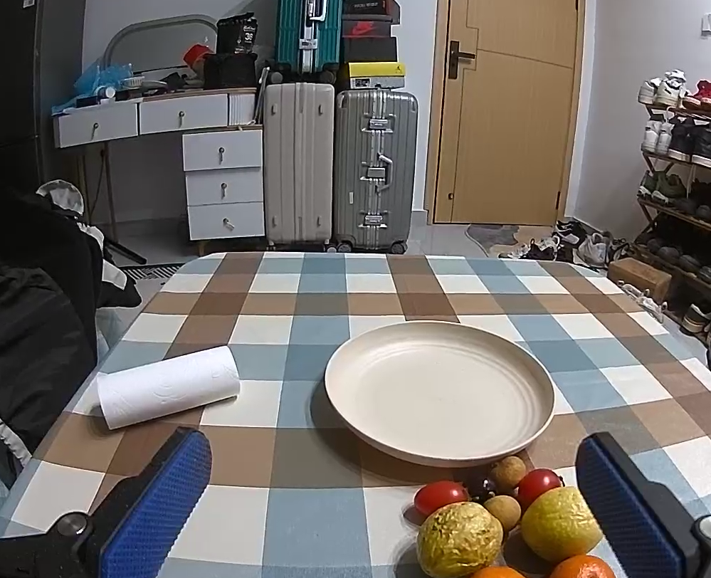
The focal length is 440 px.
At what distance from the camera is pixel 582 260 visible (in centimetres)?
233.1

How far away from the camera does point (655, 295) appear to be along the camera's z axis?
159.2 cm

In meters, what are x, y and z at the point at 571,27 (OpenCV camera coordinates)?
(1.553, -1.977, 2.540)

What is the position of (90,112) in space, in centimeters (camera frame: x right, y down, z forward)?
(-129.3, -85.0, 170.6)

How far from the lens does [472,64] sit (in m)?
2.575

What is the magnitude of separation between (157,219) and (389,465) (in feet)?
8.453

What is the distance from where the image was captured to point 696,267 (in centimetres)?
150.4

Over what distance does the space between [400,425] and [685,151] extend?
1.970m

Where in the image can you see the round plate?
(376,428)

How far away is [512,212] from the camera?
10.085 feet

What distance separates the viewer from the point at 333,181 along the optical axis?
207.3cm

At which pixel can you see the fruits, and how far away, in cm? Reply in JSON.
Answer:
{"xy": [458, 542], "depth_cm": 21.1}

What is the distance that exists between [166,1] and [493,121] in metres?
2.299

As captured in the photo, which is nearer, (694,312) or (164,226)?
(694,312)

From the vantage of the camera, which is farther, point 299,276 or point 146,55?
point 146,55

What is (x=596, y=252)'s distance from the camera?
7.494 feet

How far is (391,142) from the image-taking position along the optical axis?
1.997m

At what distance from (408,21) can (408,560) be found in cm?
287.3

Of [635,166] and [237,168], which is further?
[635,166]
